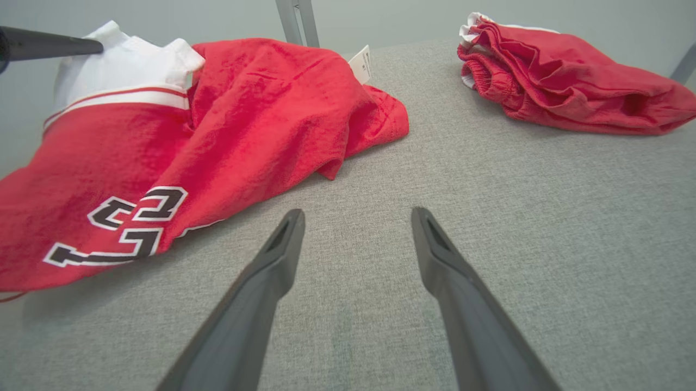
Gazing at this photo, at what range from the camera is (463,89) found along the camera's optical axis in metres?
0.279

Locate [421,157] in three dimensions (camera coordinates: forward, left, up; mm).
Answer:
(217, -60, 29)

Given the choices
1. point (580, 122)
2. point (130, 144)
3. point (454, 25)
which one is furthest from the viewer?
point (454, 25)

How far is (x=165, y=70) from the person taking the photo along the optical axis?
0.702 ft

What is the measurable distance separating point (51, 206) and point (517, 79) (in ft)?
1.112

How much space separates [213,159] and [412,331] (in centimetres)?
17.4

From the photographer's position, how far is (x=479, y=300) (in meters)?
0.068

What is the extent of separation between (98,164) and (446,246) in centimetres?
22.1

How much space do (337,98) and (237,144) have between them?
8.4 centimetres

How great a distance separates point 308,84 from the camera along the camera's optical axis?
219mm

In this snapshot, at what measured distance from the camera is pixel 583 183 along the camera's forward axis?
187 mm

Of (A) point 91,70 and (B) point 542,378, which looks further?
(A) point 91,70

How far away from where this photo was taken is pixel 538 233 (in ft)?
0.552

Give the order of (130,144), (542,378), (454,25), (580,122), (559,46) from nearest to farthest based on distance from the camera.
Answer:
(542,378) → (130,144) → (580,122) → (559,46) → (454,25)

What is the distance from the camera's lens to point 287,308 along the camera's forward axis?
0.157 m

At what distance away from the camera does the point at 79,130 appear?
0.177 m

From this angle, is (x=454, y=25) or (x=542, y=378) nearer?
(x=542, y=378)

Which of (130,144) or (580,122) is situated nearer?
(130,144)

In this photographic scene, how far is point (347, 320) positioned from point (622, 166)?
0.756 feet

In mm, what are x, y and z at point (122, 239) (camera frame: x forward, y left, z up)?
(162, 139, -28)

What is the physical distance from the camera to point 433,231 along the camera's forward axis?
93 mm

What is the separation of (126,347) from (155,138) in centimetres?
14.3

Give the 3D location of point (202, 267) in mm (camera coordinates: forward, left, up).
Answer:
(177, 97, -49)
